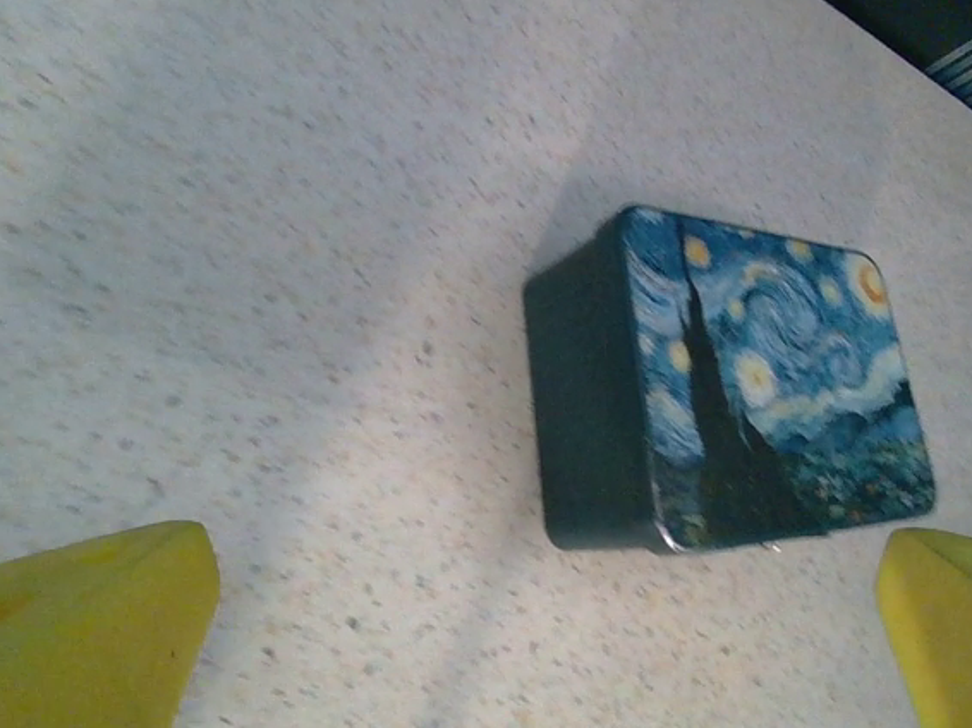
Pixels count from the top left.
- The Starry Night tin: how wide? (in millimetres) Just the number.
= 126
